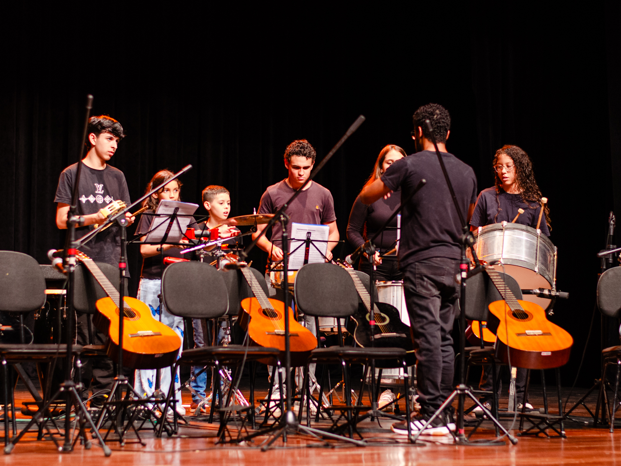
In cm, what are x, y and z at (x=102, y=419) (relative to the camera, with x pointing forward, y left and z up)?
(837, 114, -102)

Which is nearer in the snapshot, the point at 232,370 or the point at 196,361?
the point at 196,361

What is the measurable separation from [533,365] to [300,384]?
2.63 m

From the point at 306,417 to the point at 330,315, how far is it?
0.63 m

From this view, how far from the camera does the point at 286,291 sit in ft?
22.5

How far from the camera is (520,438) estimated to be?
314 inches

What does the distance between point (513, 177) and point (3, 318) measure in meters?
4.02

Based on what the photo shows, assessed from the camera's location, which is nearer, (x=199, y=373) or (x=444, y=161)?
(x=444, y=161)

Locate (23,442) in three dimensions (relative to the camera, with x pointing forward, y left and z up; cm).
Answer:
(749, 141, -102)

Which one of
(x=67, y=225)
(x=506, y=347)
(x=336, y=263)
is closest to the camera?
(x=67, y=225)

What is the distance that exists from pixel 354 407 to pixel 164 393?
6.93ft

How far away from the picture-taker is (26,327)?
331 inches

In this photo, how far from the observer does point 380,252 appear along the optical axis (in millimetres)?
10326

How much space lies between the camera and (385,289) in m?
10.2

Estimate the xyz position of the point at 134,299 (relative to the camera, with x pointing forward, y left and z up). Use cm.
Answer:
(862, 99, -38)

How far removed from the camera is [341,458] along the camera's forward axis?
20.9ft

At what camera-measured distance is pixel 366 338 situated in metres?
8.76

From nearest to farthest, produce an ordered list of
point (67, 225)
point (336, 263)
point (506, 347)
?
point (67, 225), point (506, 347), point (336, 263)

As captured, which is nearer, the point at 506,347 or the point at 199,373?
the point at 506,347

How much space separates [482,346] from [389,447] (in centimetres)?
215

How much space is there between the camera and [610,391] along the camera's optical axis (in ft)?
46.2

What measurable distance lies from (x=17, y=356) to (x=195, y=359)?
2.98ft

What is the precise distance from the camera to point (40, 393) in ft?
39.1
